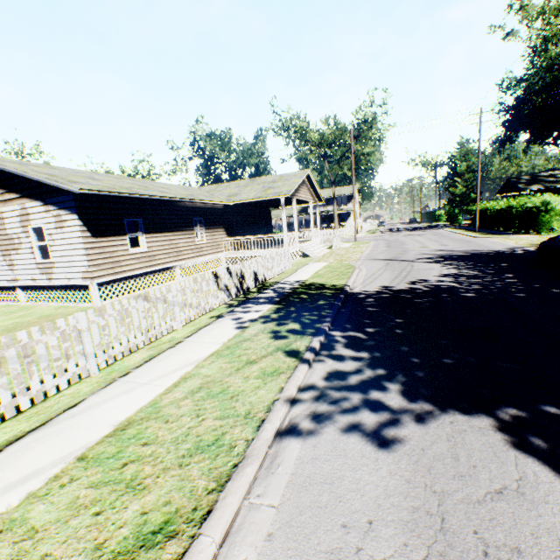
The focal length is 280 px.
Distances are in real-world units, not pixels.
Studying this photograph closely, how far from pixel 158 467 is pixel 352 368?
3242 millimetres

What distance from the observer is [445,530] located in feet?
7.52

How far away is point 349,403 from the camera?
400cm

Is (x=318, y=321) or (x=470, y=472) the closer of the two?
(x=470, y=472)

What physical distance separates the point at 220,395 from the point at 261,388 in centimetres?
62

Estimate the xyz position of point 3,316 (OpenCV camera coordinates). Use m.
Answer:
(-11.30, 1.48, 11.43)

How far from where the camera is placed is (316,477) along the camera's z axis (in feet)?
9.49

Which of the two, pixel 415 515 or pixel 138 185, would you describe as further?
pixel 138 185

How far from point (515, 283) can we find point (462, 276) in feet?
6.03

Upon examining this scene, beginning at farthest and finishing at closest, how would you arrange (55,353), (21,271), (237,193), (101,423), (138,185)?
(237,193) → (138,185) → (21,271) → (55,353) → (101,423)

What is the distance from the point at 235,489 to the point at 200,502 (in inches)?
13.0

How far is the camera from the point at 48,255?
18.8m

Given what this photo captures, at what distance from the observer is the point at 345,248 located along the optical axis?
85.9ft

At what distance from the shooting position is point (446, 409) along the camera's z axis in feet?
12.1

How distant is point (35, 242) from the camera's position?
12141 mm

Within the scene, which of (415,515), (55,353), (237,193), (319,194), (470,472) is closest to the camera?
(415,515)

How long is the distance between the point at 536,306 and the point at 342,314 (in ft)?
15.7

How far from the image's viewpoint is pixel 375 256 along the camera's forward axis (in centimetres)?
1862

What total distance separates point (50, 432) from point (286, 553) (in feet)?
11.6

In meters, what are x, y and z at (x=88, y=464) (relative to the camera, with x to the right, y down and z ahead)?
(-2.18, 2.10, 3.19)

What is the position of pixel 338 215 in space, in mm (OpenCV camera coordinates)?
(12826, -14176, 61719)

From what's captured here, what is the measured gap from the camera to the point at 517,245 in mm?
17734

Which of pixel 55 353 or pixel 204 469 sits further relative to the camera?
pixel 55 353
